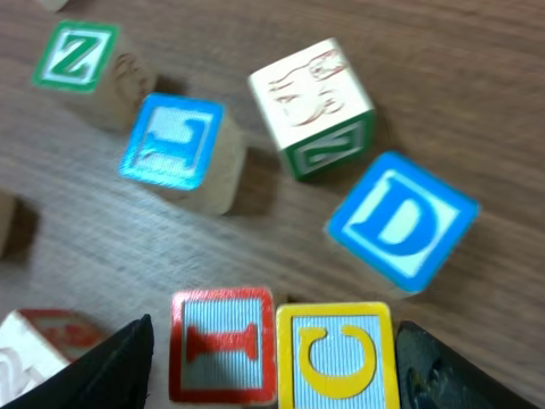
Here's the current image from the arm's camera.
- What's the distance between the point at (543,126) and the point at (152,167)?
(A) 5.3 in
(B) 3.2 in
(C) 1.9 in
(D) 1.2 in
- (A) 5.3 in
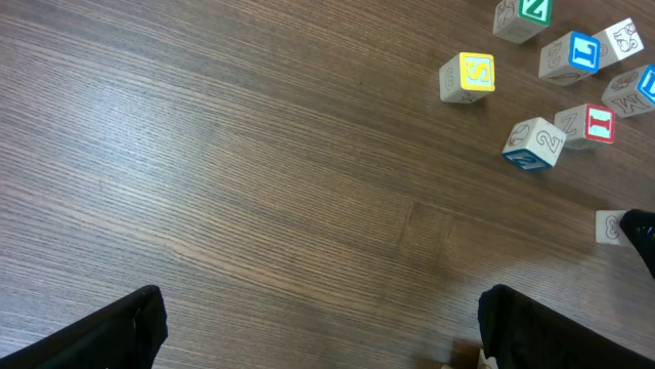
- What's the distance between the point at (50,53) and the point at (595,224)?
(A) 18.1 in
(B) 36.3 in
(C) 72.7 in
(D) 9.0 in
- (A) 18.1 in
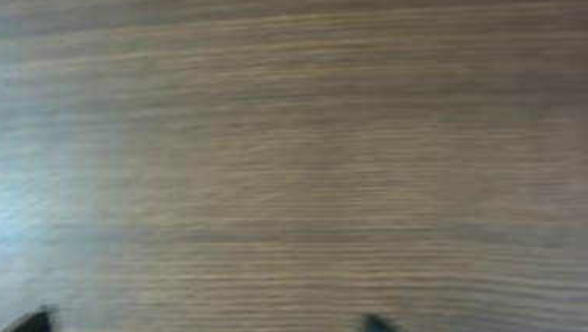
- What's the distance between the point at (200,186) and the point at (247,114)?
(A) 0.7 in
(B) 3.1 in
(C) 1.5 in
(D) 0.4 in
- (C) 1.5 in
